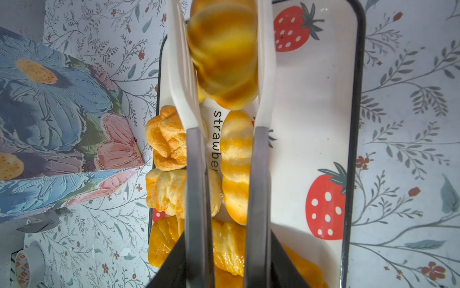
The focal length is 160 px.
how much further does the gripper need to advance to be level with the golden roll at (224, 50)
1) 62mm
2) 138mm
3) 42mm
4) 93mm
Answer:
3)
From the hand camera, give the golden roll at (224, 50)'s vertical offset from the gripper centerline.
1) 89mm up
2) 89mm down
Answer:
1)
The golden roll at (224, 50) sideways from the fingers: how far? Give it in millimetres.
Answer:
1mm left
